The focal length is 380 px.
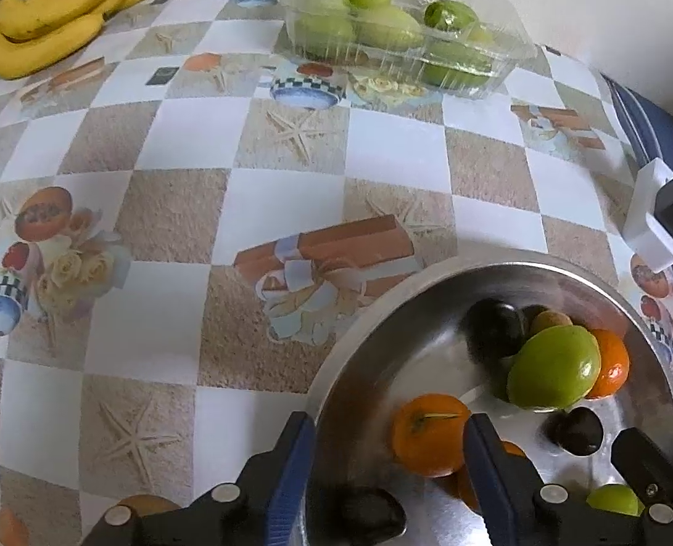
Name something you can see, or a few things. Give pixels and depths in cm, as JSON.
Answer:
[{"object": "steel bowl", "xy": [647, 349], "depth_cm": 16.9}]

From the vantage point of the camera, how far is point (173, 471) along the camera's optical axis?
15.1cm

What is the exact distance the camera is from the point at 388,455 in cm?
16.3

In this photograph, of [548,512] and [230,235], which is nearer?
[548,512]

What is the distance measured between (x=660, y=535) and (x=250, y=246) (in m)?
0.20

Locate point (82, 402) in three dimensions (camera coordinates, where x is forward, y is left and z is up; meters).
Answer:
(0.157, 0.135, -0.061)

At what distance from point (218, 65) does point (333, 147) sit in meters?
0.13

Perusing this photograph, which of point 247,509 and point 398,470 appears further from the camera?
point 398,470

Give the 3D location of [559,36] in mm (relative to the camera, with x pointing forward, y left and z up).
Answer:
(324, -244, 290)

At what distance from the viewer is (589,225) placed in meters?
0.24

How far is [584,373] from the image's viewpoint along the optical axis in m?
0.14

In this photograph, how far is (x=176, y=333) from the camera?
0.18 metres

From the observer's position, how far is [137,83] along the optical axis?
0.797 ft

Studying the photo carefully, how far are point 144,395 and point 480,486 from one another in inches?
6.11

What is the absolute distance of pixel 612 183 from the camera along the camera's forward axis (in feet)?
0.86

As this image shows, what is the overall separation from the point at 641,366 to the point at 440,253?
148 millimetres

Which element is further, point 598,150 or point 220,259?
point 598,150

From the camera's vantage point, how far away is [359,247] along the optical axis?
0.20m
